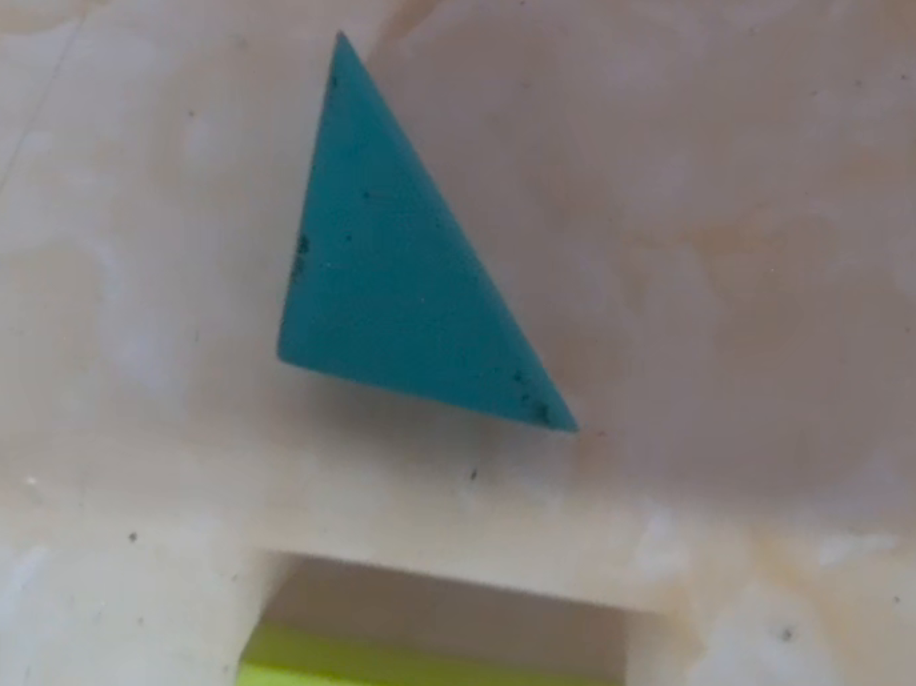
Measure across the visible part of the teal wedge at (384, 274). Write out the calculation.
Real size ≈ 2.7 cm
Endpoints: (278, 338), (462, 229)
Size in the image = √((462 - 278)² + (338 - 229)²) = 214 px
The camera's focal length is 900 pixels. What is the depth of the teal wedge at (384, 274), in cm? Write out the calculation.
Depth = focal length × real size / size in the image = 900 × 2.7 / 214 = 11.4 cm
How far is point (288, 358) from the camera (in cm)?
11.6
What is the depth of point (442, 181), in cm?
14.5
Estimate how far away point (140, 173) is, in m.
0.146
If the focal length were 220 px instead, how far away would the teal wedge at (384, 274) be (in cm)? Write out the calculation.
Depth = focal length × real size / size in the image = 220 × 2.7 / 214 = 2.8 cm
